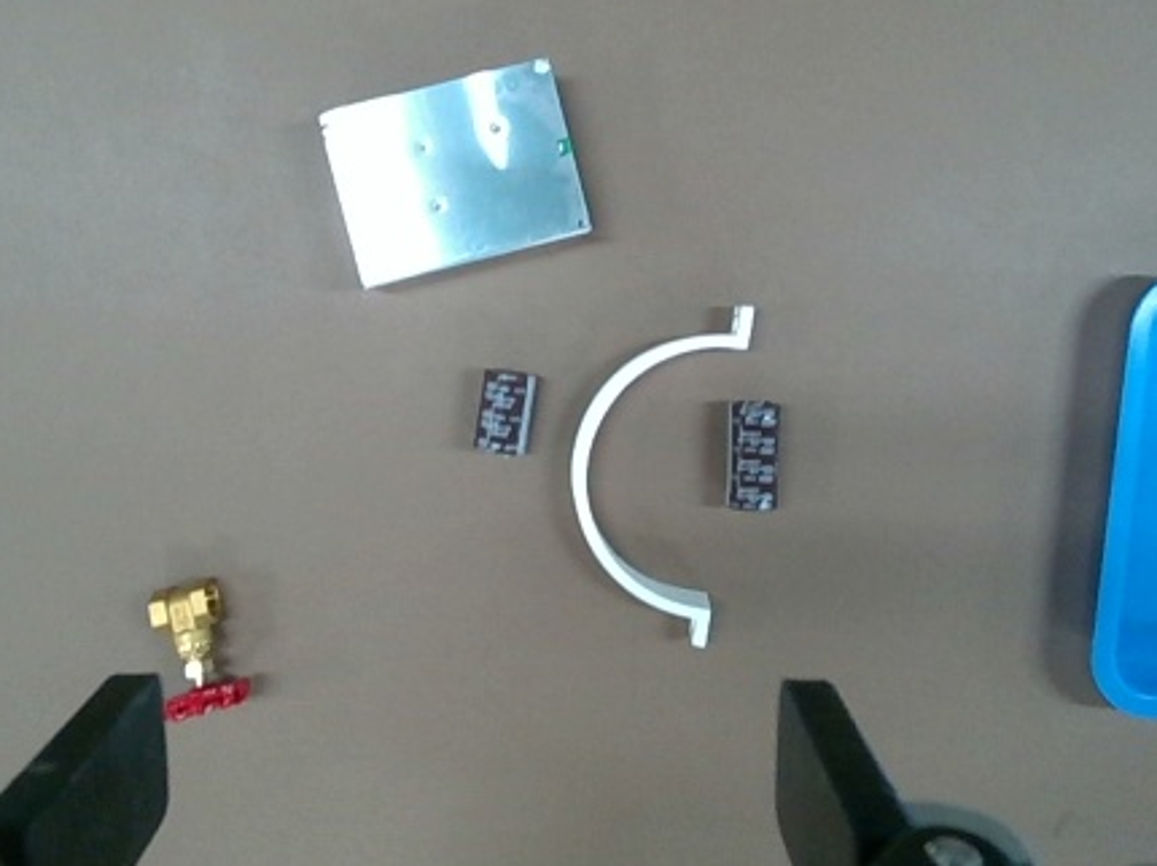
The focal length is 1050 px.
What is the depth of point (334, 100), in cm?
60.8
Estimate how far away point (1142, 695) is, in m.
0.606
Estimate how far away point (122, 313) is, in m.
0.611
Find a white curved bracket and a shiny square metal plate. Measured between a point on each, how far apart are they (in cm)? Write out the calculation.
White curved bracket: at (679, 601), depth ≈ 60.6 cm
Shiny square metal plate: at (453, 170), depth ≈ 57.3 cm
Gap in the image plane ≈ 27.6 cm
Depth gap = 60.6 - 57.3 = 3.3 cm
Distance = sqrt(gap in the image plane^2 + depth gap^2) = sqrt(27.6^2 + 3.3^2) = 27.8 cm
